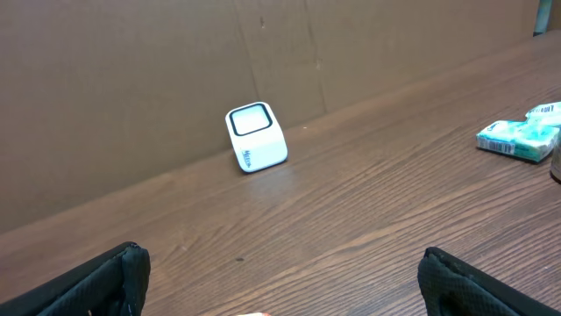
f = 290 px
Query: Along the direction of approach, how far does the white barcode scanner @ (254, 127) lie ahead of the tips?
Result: Approx. 16.3 in
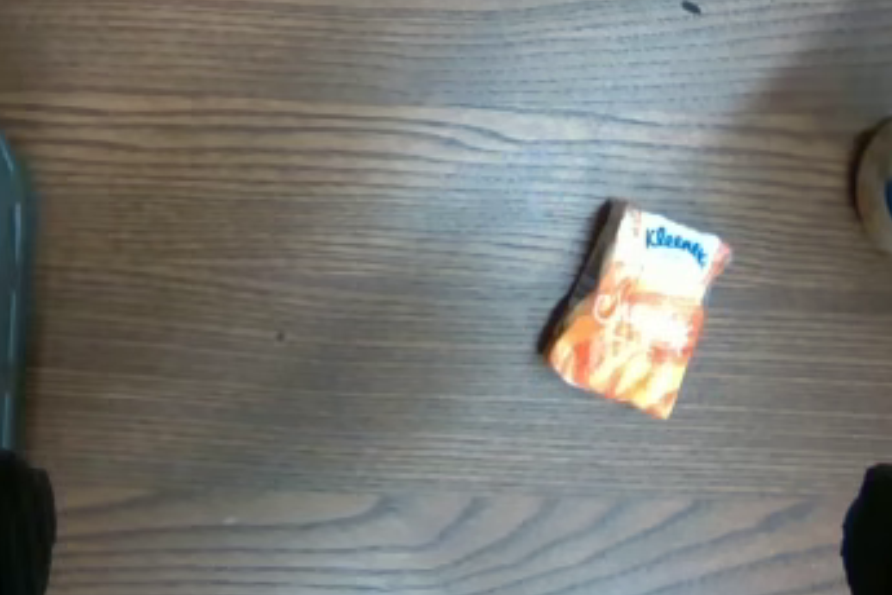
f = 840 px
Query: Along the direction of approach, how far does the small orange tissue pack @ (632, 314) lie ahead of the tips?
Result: Approx. 7.9 in
